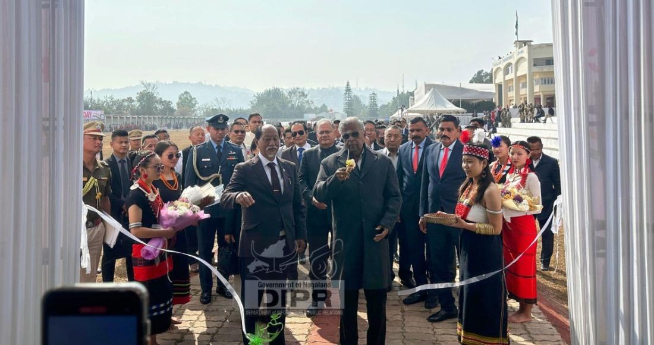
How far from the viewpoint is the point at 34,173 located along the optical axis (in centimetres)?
317

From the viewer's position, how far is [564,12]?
3.30 metres

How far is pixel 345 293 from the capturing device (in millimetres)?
4629

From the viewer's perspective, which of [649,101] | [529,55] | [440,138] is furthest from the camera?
[529,55]

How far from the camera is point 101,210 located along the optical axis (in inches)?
223

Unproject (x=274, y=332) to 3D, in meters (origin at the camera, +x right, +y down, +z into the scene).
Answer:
(-0.48, 1.47, 4.85)

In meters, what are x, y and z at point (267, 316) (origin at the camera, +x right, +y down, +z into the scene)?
(-0.54, 1.31, 4.85)

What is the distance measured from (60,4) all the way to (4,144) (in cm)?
93

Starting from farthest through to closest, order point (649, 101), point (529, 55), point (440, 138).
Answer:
point (529, 55) > point (440, 138) > point (649, 101)

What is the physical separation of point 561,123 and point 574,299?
1145 mm

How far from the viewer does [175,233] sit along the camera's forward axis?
16.1 ft

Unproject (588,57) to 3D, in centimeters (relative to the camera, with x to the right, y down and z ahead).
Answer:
(156, -69, 316)

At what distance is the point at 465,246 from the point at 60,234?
3.16 meters

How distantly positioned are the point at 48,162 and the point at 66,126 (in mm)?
251

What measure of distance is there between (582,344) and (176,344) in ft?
11.9

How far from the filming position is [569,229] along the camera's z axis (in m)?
3.46

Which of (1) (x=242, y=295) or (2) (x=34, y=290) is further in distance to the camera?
(1) (x=242, y=295)

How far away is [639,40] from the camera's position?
298 centimetres

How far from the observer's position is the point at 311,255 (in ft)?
22.8

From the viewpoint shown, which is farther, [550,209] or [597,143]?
[550,209]

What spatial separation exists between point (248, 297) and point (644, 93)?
366cm

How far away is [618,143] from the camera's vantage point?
307 centimetres

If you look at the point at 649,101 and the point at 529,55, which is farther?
the point at 529,55
